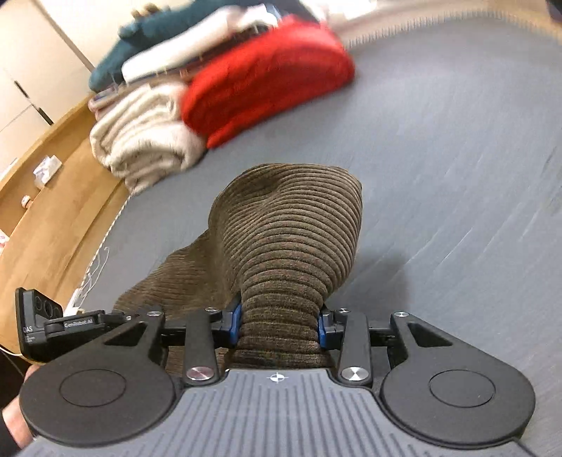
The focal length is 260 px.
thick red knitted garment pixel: (267, 74)
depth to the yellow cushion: yellow cushion not visible
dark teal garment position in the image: (148, 39)
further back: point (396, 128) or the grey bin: no grey bin in view
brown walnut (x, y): not in this picture
